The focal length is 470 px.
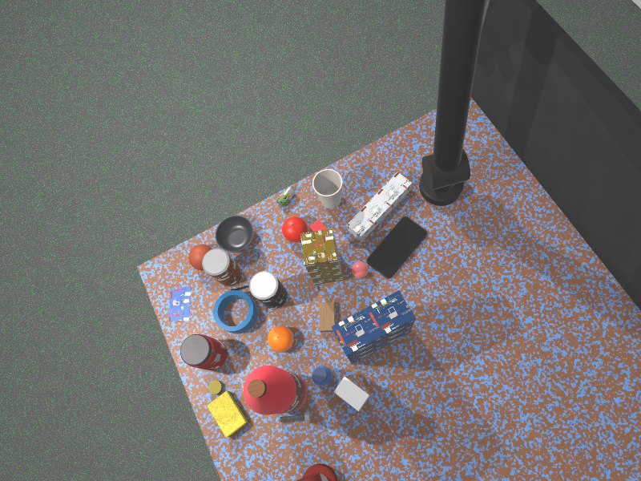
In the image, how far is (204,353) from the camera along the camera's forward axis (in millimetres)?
1026

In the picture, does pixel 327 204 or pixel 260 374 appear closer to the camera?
pixel 260 374

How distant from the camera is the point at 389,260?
3.821ft

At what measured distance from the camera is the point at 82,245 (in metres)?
2.170

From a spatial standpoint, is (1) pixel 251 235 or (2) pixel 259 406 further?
(1) pixel 251 235

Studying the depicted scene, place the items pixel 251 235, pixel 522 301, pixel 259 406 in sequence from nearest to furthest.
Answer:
pixel 259 406 < pixel 522 301 < pixel 251 235

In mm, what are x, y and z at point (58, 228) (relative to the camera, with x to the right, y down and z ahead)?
(-1224, -58, 2215)

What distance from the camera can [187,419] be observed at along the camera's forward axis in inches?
73.47

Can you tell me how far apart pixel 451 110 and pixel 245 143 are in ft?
4.845

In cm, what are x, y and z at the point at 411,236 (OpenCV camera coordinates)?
(22.6, -0.9, 117.8)

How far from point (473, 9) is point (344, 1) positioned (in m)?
1.945

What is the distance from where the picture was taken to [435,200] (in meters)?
1.177

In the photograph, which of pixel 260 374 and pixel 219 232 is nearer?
pixel 260 374

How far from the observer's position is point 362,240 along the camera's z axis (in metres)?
1.192

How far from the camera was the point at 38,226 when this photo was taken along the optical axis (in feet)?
7.320

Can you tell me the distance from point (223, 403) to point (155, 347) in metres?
1.013

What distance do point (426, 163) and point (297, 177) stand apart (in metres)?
1.114

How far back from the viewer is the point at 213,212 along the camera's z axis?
2148 mm

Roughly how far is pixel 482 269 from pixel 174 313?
0.769m

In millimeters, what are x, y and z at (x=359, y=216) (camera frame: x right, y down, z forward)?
(97, -61, 1178)

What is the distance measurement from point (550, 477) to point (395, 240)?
0.604 metres

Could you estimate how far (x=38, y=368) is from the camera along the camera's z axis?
6.578 ft

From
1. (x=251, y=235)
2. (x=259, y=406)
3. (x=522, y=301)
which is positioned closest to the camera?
(x=259, y=406)
